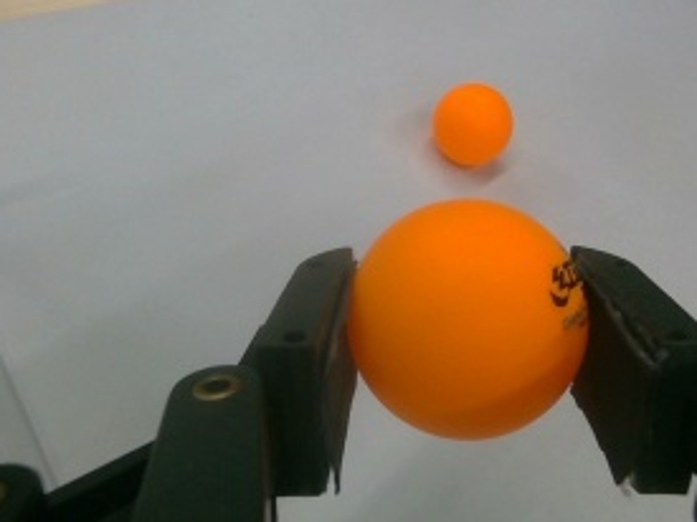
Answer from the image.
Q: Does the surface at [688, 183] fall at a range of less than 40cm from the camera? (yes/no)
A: Yes.
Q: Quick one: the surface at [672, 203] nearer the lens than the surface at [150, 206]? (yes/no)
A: No.
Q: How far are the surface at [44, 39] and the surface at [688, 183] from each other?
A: 35.4cm.
